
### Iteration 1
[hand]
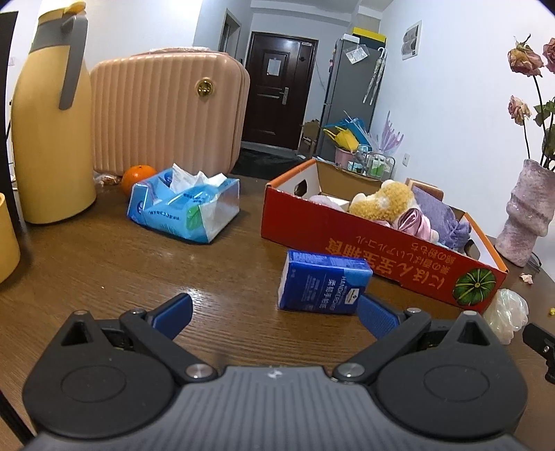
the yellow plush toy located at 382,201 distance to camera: 33.7cm
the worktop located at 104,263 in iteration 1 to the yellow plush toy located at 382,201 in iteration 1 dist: 35.5cm

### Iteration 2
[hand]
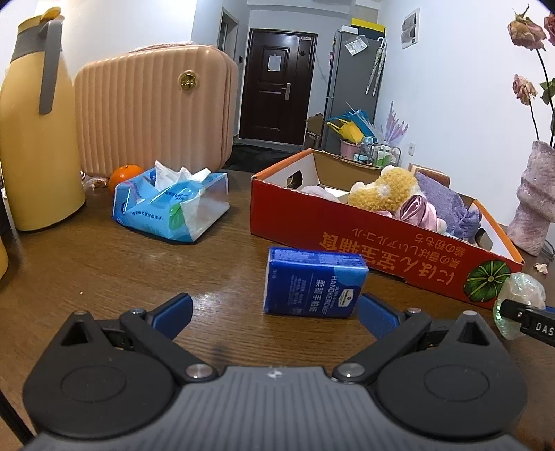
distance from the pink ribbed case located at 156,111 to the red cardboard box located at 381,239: 36.0cm
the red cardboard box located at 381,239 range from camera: 24.3cm
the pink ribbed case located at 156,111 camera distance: 33.7cm
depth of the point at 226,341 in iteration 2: 17.7cm
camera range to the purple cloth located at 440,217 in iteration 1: 34.1cm
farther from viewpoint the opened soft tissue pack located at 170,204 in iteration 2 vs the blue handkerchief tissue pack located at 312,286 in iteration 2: the opened soft tissue pack
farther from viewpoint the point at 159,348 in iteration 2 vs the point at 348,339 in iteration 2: the point at 348,339 in iteration 2
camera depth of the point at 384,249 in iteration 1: 27.4cm
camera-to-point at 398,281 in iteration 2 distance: 25.7cm
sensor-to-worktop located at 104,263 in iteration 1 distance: 23.3cm
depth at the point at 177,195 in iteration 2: 27.7cm
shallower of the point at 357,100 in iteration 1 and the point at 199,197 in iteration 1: the point at 199,197 in iteration 1
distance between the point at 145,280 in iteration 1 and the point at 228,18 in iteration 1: 381.4cm
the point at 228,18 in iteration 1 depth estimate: 260.1cm
